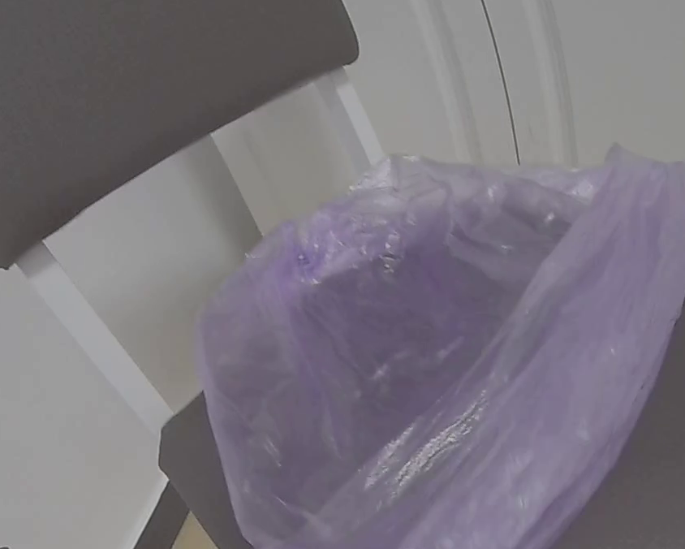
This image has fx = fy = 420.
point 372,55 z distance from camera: 514 mm
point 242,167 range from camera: 634 mm
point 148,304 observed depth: 696 mm
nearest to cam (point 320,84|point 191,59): point 191,59
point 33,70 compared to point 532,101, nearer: point 33,70
